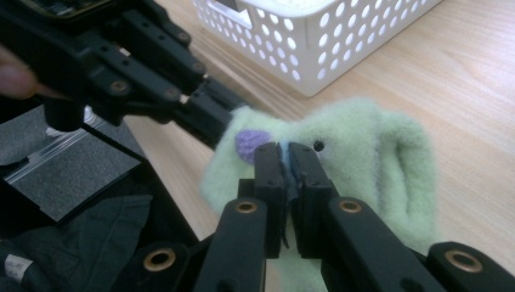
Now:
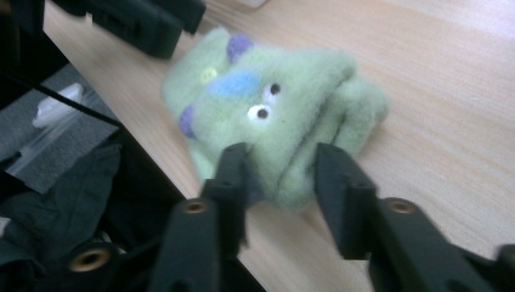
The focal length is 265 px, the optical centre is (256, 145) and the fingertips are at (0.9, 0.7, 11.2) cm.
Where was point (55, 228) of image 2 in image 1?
[74, 275]
